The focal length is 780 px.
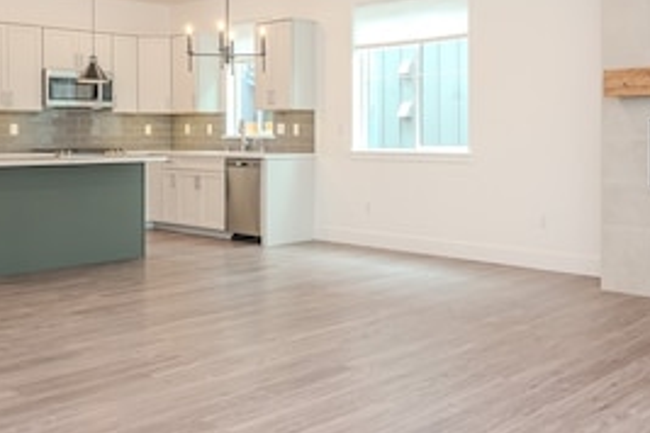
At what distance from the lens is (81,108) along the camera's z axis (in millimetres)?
9752

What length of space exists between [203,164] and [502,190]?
12.4 ft

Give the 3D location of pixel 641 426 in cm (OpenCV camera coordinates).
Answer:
(122, 81, 291)

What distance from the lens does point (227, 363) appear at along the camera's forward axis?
405 cm

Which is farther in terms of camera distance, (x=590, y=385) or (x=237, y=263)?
(x=237, y=263)

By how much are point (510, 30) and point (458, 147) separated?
4.05 feet

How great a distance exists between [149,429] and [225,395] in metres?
0.42

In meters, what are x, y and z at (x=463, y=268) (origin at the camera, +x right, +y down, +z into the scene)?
(1.17, 0.43, 6.45)

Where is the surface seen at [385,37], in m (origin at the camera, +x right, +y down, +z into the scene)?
(0.62, -1.78, 7.61)

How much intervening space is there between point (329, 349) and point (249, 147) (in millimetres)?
5369

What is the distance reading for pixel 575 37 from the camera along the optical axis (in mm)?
5825

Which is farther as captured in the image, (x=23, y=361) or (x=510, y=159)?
(x=510, y=159)

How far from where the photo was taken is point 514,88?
6338mm

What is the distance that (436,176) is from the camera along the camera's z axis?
23.3ft

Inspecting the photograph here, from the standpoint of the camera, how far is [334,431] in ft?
10.1

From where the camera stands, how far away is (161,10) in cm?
1037

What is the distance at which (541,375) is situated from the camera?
359cm

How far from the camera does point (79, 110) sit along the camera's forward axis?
32.6 feet

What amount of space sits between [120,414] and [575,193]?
3.89 metres

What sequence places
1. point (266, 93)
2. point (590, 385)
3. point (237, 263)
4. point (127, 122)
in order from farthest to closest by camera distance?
point (127, 122) > point (266, 93) > point (237, 263) > point (590, 385)

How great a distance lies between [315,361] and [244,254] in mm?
3776

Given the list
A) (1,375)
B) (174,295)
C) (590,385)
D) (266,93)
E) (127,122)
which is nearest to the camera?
(590,385)
